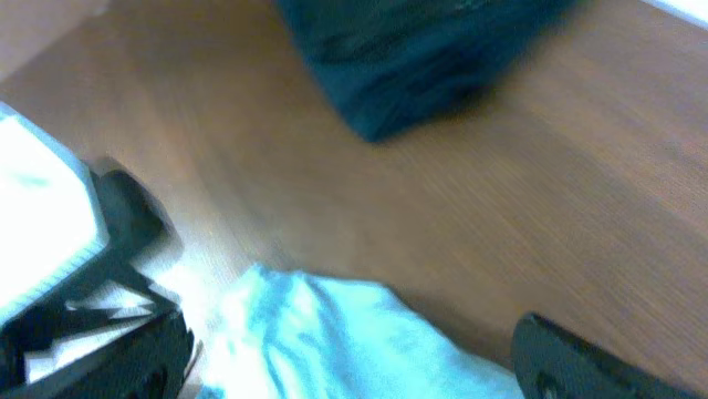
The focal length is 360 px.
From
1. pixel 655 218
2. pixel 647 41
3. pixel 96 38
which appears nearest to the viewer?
pixel 655 218

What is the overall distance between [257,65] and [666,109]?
0.386 meters

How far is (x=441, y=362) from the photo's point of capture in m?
0.246

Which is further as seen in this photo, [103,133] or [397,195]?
[103,133]

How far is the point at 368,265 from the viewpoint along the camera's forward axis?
28.7cm

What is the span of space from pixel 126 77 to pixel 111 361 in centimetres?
51.7

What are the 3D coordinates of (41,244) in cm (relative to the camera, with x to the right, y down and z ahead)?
(-10.5, 1.6, 12.0)

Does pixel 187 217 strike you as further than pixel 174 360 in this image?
Yes

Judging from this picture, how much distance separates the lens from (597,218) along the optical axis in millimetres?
255

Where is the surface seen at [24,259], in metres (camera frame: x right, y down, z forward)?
(-0.110, 0.021, 0.120)

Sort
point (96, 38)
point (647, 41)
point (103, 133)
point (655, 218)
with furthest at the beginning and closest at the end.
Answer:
point (96, 38) → point (103, 133) → point (647, 41) → point (655, 218)

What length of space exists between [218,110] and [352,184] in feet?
0.626

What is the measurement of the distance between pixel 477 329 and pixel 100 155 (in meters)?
0.450

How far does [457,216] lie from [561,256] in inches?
3.02

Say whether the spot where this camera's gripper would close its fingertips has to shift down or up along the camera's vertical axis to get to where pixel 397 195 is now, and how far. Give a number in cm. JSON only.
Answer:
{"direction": "up", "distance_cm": 3.7}

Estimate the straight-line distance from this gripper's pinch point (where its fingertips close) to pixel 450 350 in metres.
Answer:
0.182

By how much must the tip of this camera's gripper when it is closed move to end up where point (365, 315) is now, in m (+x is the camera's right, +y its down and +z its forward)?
(0.011, 0.053, 0.176)

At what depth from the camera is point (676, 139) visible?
26.2 centimetres

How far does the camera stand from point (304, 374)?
0.266 m

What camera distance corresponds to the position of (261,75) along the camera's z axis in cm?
40.3

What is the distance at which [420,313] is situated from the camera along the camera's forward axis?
0.263 m

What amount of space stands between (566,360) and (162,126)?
1.468ft

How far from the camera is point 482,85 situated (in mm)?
323

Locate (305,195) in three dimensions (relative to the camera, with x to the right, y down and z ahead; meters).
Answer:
(-0.041, -0.002, 0.327)

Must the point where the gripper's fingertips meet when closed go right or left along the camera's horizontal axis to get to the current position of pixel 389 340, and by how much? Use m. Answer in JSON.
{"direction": "right", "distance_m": 0.029}

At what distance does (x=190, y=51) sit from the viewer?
45.6 cm

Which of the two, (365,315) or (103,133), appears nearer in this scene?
(365,315)
